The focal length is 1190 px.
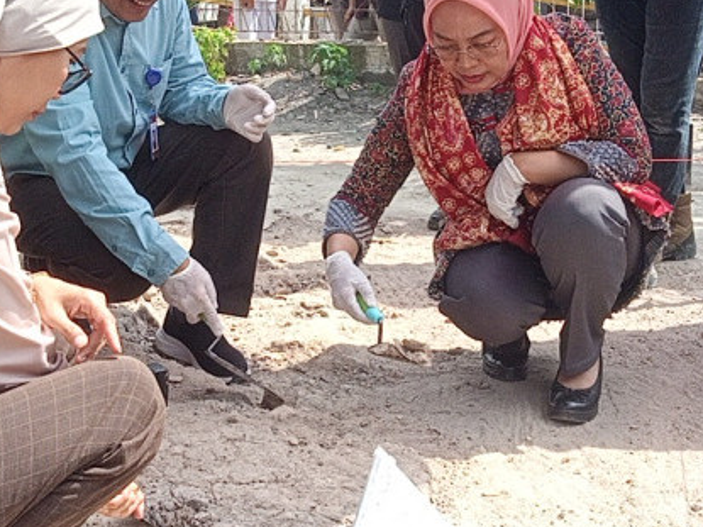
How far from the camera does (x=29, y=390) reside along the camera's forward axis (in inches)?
75.8

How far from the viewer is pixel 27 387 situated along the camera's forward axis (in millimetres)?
1934

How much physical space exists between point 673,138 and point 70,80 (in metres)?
2.62

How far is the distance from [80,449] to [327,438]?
4.45ft

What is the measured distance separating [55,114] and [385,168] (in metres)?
0.95

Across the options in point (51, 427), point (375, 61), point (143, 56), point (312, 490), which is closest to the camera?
point (51, 427)

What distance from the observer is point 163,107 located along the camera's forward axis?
11.7ft

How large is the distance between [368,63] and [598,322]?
19.6 feet

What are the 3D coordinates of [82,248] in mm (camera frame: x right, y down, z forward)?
(-754, -43, 3308)

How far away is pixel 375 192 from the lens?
3.38 metres

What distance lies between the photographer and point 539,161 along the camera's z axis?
10.3 feet

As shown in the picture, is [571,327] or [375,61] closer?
[571,327]

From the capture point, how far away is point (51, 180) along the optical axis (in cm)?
332

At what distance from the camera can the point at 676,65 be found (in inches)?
168

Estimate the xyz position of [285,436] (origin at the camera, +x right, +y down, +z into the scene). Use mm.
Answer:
(-177, 461, 3185)

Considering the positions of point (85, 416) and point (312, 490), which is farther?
point (312, 490)

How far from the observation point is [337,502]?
2815mm

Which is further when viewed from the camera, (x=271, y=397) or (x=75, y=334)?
(x=271, y=397)

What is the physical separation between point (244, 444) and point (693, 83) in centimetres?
228

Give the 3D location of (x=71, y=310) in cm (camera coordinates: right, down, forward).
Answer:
(-55, 9, 233)

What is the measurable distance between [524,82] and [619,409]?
0.98 m

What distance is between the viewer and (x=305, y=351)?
12.7 feet

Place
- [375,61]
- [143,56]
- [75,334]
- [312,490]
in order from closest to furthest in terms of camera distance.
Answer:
[75,334]
[312,490]
[143,56]
[375,61]
